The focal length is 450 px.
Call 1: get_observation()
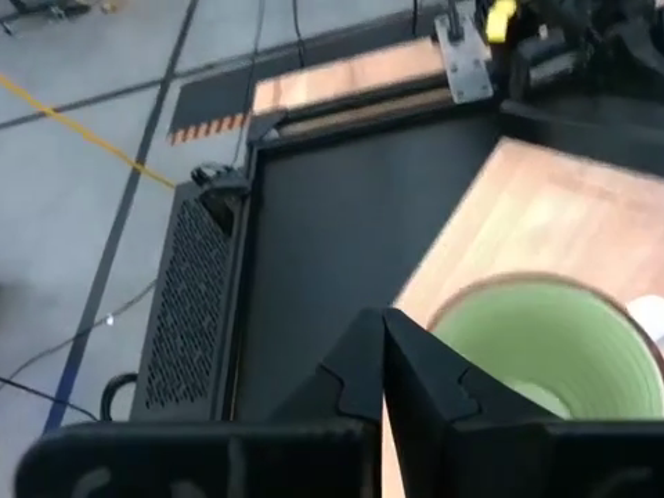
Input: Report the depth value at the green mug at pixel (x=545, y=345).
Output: 21.0 cm or so.
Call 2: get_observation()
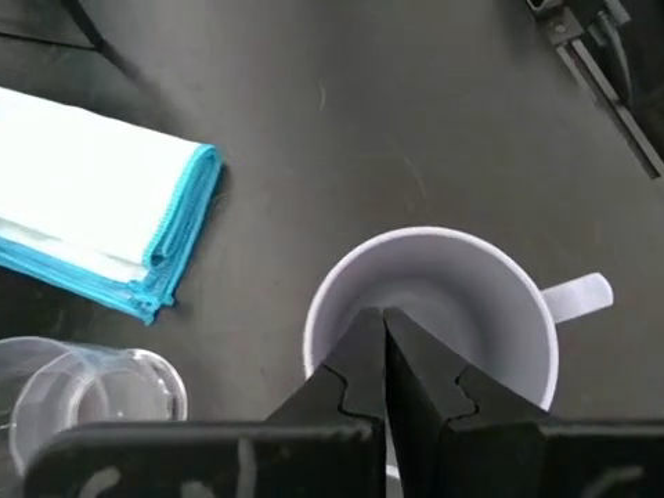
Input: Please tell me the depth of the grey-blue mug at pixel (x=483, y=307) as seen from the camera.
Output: Depth: 18.4 cm.
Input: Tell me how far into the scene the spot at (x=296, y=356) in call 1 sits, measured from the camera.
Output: I'd say 48.3 cm.
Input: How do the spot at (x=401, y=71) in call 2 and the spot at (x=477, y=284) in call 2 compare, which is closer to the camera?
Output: The spot at (x=477, y=284) in call 2 is closest.
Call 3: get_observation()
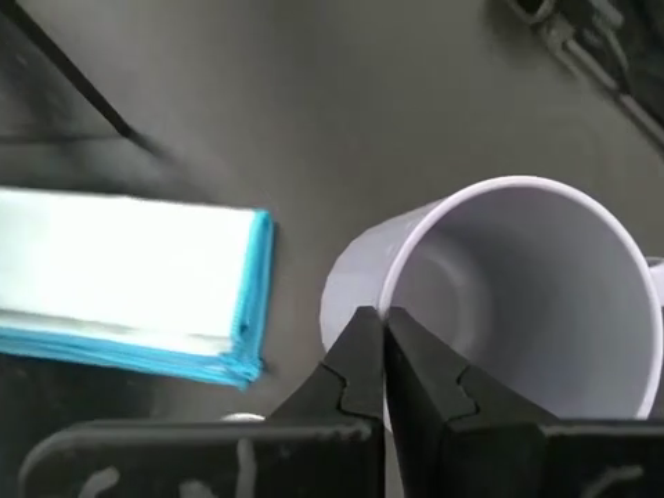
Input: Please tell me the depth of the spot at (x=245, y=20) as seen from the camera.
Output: Looks like 32.8 cm.
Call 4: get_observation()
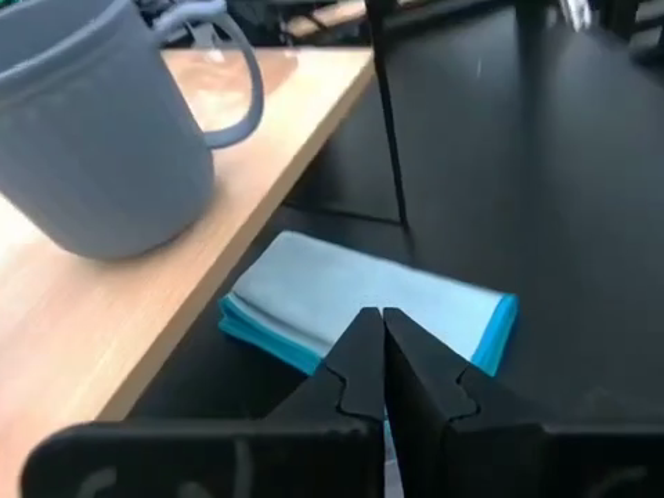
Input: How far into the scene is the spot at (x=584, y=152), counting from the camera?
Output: Its depth is about 38.5 cm.
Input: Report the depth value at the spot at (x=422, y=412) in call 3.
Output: Roughly 7.0 cm.
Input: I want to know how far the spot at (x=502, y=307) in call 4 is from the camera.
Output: Close to 28.0 cm.
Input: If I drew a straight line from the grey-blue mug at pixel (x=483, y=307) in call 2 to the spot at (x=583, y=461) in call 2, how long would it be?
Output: Looks like 15.4 cm.
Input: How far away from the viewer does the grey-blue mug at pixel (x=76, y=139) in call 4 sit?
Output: Depth: 15.9 cm.
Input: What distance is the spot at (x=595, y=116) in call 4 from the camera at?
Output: Roughly 41.2 cm from the viewpoint.
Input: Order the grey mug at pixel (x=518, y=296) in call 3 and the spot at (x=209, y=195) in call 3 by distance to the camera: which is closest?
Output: Pretty sure it's the grey mug at pixel (x=518, y=296) in call 3.
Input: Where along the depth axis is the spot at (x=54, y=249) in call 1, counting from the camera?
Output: That's 217.3 cm.
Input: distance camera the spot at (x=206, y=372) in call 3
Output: The depth is 25.8 cm.
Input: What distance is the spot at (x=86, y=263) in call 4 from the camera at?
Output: About 21.5 cm from the camera.
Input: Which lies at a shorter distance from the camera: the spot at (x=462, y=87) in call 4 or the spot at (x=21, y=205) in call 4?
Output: The spot at (x=21, y=205) in call 4, it seems.
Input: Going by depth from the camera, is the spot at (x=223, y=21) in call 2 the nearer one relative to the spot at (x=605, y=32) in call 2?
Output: No
